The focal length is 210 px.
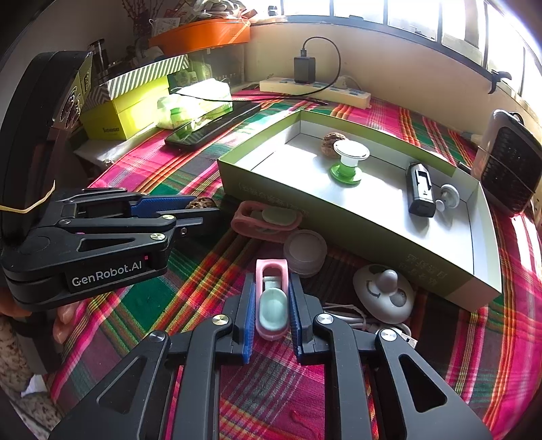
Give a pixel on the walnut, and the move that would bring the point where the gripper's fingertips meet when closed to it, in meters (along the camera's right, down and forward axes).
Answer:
(203,202), offset (-0.050, -0.055, 0.021)

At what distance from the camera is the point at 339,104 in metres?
0.35

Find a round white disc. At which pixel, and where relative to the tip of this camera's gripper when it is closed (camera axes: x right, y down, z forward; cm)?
(305, 250), offset (2.1, -2.1, -0.2)

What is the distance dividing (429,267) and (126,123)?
487 mm

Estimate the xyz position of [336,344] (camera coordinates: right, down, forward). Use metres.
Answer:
(0.024, 0.042, 0.064)

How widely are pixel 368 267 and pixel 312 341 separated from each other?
6.7 cm

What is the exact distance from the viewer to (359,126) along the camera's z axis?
202 millimetres

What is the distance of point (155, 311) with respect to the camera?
0.389 ft

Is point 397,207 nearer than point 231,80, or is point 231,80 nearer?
point 397,207

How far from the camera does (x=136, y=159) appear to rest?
254mm

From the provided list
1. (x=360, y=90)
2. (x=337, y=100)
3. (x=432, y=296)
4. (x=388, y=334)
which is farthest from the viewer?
(x=360, y=90)

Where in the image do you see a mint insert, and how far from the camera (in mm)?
(272, 304), 101 mm

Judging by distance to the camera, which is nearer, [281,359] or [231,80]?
[281,359]

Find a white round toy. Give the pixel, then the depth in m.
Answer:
(382, 292), 0.099 m

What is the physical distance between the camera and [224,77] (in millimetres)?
453

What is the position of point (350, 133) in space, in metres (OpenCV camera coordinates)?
(0.094, -0.110, 0.214)

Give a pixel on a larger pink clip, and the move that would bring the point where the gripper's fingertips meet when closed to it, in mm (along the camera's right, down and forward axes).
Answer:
(268,219), offset (-2, -41, 6)

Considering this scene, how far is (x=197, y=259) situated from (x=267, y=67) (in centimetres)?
60.1

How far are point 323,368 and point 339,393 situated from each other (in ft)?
0.20

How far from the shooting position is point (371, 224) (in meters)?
0.11

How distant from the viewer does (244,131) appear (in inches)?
10.67

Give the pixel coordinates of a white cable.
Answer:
(352, 316)

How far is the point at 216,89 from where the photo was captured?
0.32 metres
